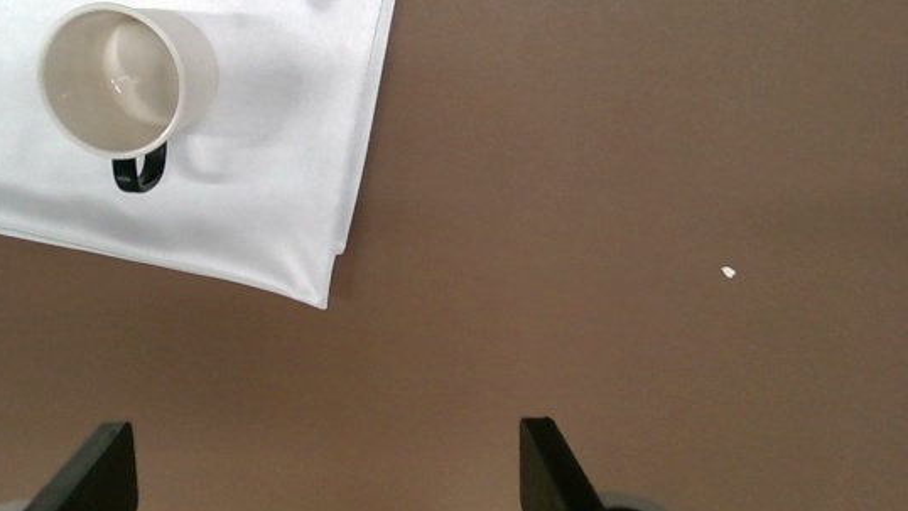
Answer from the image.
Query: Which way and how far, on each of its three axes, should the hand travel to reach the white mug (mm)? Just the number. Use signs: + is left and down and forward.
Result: 167, -106, 334
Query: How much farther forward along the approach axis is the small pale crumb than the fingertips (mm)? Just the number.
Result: 328
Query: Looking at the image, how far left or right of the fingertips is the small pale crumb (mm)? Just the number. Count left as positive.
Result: -287
